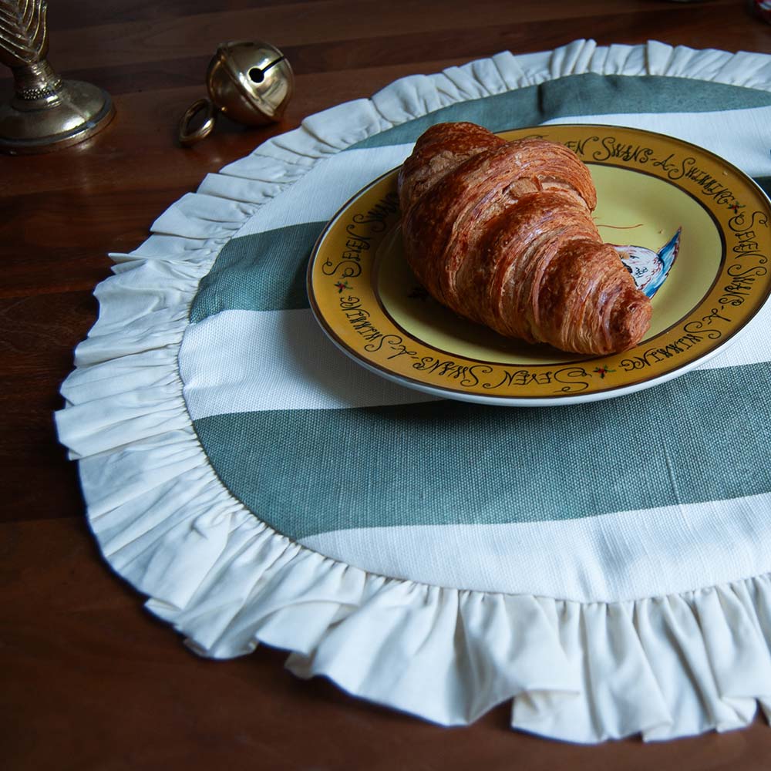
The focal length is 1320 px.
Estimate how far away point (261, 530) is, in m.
0.513
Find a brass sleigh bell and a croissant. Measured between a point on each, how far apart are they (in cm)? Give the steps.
Brass sleigh bell: pixel (241, 89), depth: about 73.4 cm
Croissant: pixel (516, 240), depth: about 54.6 cm
Offset in the image plane: about 17.1 cm
Depth offset = 73.4 - 54.6 = 18.8 cm
Total distance = sqrt(offset in the image plane^2 + depth offset^2) = sqrt(17.1^2 + 18.8^2) = 25.4 cm
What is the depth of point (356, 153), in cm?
70.9
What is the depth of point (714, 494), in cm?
49.7
